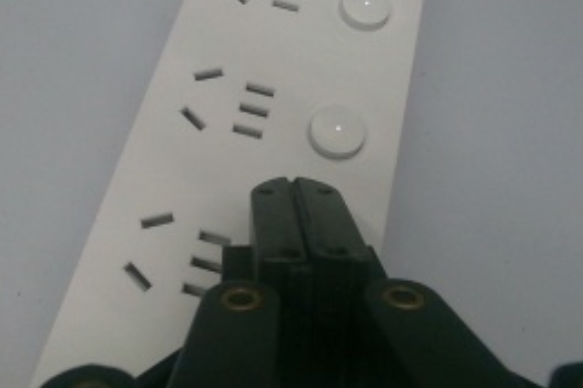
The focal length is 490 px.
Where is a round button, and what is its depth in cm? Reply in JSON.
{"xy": [337, 128], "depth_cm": 12.1}
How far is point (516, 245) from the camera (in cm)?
15.0
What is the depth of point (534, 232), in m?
0.152
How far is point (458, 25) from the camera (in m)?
0.177
